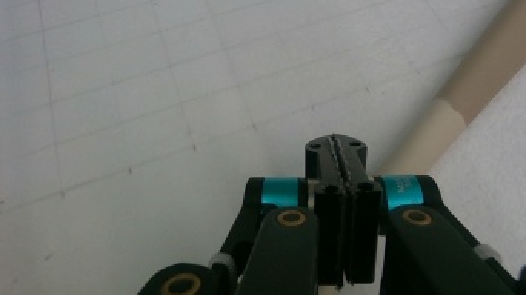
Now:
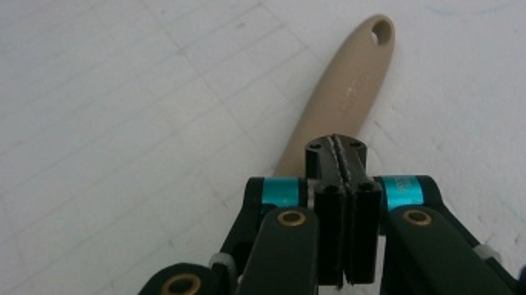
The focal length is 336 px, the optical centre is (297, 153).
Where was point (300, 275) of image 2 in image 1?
on the gripper
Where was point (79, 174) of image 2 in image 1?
[285, 16]
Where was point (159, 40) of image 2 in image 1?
out of view
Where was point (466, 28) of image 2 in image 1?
out of view
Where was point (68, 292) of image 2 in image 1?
[274, 104]
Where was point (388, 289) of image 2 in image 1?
on the gripper
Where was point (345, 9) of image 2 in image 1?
out of view
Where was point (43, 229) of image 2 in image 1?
[252, 51]
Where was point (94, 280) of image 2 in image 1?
[298, 100]
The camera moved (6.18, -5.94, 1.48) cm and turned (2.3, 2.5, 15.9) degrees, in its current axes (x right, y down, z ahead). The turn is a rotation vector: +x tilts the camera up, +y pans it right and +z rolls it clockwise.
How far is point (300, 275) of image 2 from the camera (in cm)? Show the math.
Match in image 1: it moves with the camera, so can't triangulate
Depth by eye ≈ 5.3 cm
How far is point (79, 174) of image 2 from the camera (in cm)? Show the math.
Match in image 1: (285, 16)
Lens distortion: small
With the camera's turn undone = (285, 16) rotated by (-2.3, -2.5, -15.9) degrees = (236, 41)
Shift in x = 236 - 79 = 157 px
Pixels from centre = 236 - 297 = -61 px
Depth = (focal length × move right - pixels from centre × move ahead) / shift = (336 × 6.18 - (-61) × 1.48) / 157 = (2076.48 - (-90.28)) / 157 = 2166.76 / 157 = 13.8 cm
